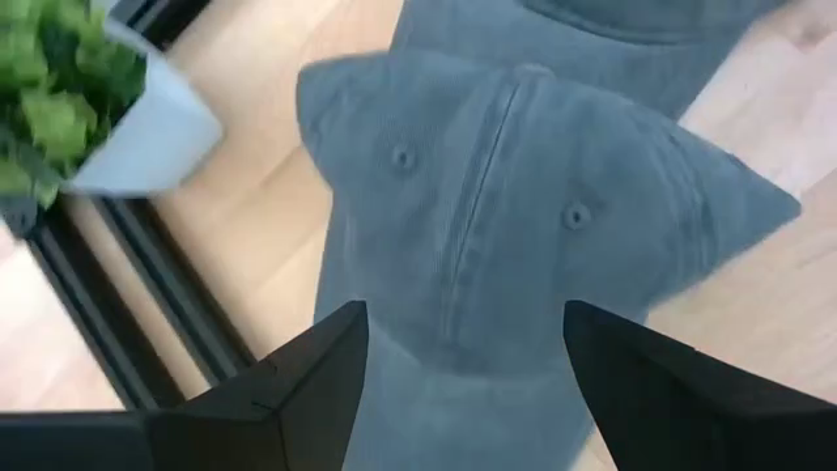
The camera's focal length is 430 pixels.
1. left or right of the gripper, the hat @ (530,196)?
right
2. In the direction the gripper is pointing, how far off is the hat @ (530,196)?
47 mm
